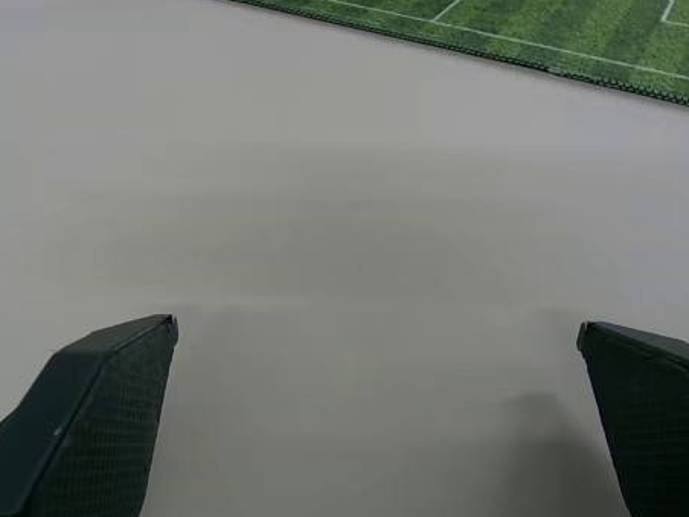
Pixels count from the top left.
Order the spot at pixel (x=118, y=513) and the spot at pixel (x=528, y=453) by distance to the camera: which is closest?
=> spot at pixel (x=118, y=513)
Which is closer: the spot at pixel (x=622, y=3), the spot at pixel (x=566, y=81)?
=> spot at pixel (x=566, y=81)
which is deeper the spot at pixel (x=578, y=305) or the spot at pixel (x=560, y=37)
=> spot at pixel (x=560, y=37)
